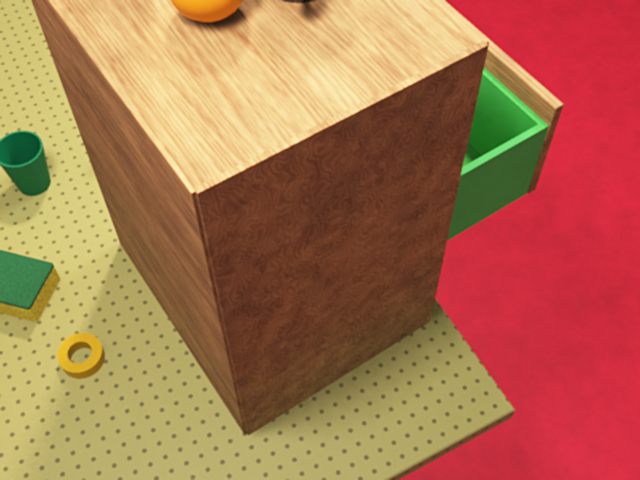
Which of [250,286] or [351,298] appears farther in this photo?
[351,298]

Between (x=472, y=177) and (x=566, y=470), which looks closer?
(x=472, y=177)

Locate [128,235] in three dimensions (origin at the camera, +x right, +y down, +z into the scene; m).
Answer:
(-0.248, -0.006, 1.084)

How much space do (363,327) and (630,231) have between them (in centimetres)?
133.0

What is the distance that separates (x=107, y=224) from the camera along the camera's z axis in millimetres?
1231

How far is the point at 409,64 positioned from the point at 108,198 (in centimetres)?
51.4

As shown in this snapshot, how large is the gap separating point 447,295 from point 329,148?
136.8 cm

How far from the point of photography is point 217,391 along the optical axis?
3.509 feet

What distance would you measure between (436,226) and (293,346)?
208 mm

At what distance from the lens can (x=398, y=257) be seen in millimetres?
929

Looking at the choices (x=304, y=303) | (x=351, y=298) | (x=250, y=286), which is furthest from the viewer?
(x=351, y=298)

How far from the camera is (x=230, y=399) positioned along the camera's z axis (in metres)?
1.001

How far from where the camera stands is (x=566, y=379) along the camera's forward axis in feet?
6.197

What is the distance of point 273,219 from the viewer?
2.376 ft

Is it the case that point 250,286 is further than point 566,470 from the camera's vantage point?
No

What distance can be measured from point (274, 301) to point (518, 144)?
0.329m

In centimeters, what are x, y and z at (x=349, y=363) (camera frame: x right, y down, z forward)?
(3.8, 15.8, 107.2)

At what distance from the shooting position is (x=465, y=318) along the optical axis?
1.979m

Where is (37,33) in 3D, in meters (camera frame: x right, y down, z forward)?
(-0.494, -0.361, 1.464)

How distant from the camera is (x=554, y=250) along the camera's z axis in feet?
6.843

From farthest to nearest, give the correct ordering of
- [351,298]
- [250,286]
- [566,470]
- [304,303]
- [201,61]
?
[566,470]
[351,298]
[304,303]
[250,286]
[201,61]

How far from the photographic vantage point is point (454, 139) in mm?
811

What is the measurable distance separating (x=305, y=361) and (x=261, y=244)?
0.925ft
